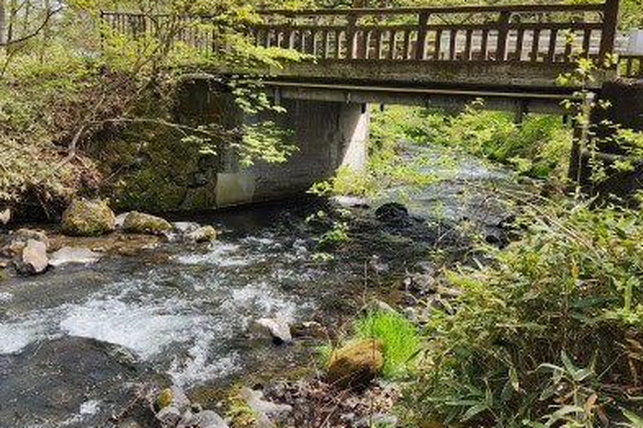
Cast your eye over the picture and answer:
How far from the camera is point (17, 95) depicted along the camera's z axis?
13149 millimetres

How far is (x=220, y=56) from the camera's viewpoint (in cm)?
1344

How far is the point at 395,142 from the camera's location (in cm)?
1671

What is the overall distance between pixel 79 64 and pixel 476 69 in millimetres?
9416

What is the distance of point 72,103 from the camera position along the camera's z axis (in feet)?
43.9

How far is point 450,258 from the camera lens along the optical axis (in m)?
10.4

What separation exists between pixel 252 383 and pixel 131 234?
6.17 meters

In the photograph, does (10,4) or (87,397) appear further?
(10,4)

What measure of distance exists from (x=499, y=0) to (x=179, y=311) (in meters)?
20.8

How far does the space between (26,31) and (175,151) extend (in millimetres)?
7199

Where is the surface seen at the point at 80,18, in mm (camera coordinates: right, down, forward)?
(-6781, -5521, 16900)

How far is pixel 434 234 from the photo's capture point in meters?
13.1

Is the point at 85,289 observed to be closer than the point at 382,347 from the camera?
No

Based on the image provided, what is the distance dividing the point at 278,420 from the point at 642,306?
3.42m

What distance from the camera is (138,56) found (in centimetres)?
1340

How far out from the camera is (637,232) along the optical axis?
3.70m

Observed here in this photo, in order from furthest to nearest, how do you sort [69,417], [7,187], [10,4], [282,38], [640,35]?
1. [10,4]
2. [282,38]
3. [7,187]
4. [640,35]
5. [69,417]

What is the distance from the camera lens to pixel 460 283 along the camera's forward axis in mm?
4238

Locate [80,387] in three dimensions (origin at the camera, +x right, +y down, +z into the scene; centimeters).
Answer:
(-234, 169, 595)

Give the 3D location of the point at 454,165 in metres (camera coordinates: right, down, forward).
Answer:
(1.51, -0.55, 6.80)

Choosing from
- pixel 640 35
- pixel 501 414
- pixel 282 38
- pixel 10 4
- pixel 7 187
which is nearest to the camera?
pixel 501 414

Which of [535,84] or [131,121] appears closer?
[535,84]

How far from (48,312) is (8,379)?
1736mm
